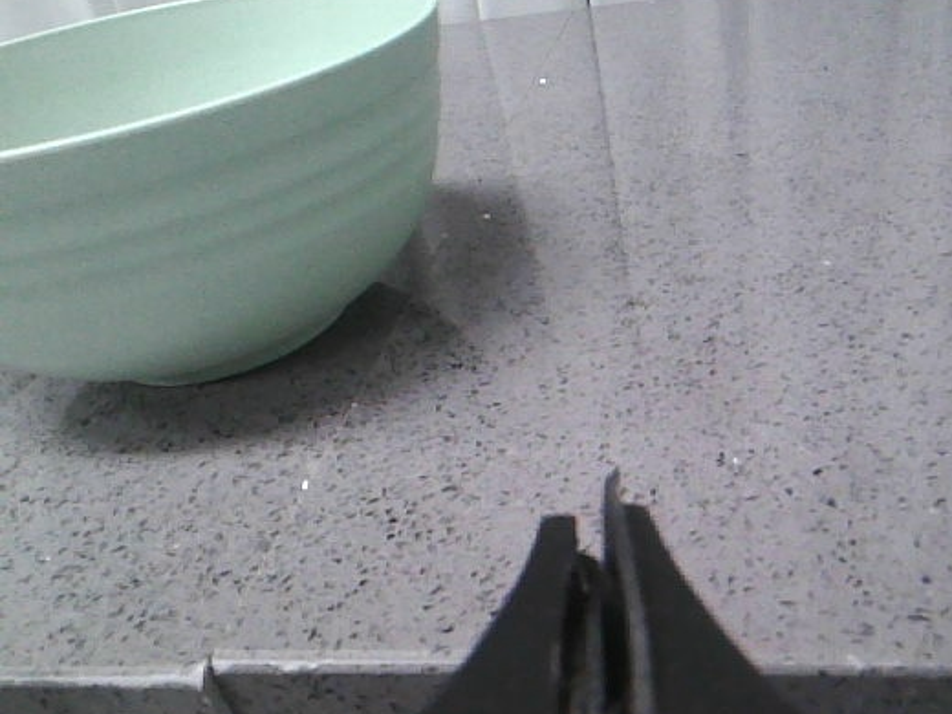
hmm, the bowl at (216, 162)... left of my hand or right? left
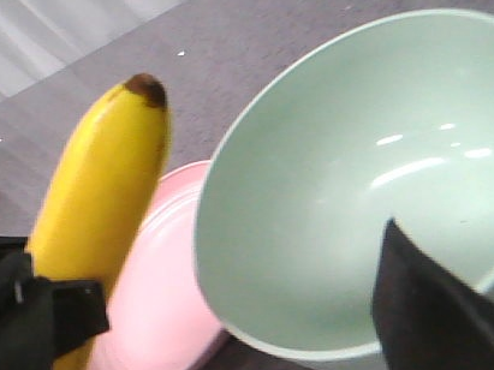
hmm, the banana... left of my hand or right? left
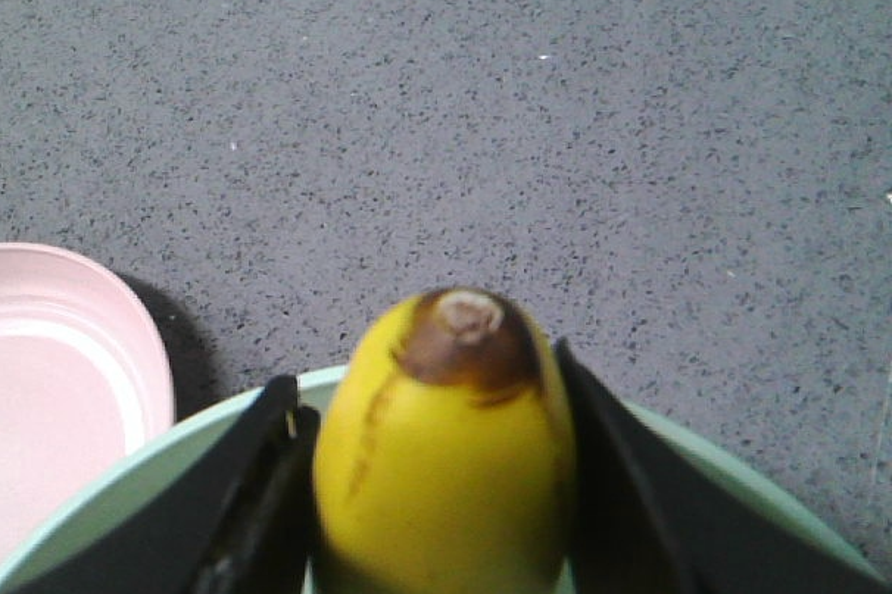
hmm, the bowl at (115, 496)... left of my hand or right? left
